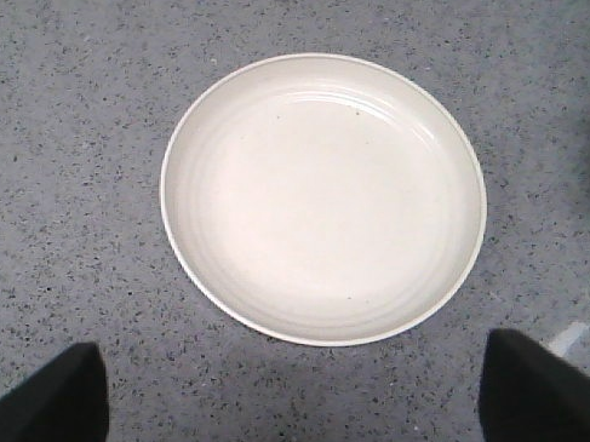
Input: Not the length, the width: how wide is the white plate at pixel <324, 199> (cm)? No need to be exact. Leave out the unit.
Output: 19
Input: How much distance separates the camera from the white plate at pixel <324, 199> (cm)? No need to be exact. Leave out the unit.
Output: 38
